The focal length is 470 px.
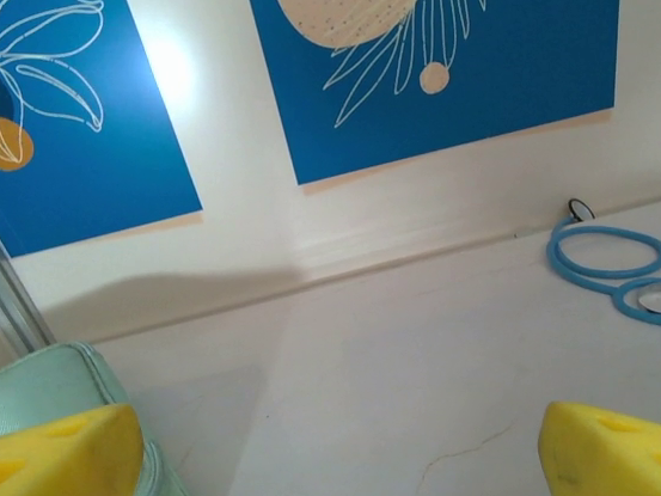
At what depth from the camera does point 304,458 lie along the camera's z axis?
37.7 centimetres

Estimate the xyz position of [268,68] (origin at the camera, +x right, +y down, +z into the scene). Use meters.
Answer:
(-0.070, -0.202, 0.530)

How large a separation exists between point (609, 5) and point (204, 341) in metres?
0.617

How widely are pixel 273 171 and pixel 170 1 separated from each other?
8.28 inches

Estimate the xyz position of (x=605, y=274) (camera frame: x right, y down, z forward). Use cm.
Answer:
(29.2, 2.8, 49.4)

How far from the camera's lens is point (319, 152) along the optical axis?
57.8cm

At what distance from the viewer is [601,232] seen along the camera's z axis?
57.5 cm

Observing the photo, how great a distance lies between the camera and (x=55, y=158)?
21.44 inches

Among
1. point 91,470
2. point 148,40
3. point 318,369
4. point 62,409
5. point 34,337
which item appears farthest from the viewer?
point 34,337

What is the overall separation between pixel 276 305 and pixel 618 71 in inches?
20.36

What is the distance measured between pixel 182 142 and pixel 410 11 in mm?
300

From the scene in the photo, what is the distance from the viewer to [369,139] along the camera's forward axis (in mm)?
578

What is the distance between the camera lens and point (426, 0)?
1.707 feet

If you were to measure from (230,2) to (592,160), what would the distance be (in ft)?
1.621

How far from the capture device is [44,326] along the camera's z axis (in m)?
0.631

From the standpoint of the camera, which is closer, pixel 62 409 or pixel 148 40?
pixel 62 409

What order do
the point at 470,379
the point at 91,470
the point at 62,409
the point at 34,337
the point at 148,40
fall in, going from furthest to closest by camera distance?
the point at 34,337
the point at 148,40
the point at 470,379
the point at 62,409
the point at 91,470

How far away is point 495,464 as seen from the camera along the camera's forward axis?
1.099 feet

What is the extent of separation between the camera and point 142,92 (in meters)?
0.525

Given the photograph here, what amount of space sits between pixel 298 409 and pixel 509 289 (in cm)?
26.5

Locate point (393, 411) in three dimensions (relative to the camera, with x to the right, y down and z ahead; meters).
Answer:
(0.054, 0.140, 0.400)

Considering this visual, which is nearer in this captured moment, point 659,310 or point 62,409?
point 62,409

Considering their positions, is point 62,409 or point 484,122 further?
point 484,122
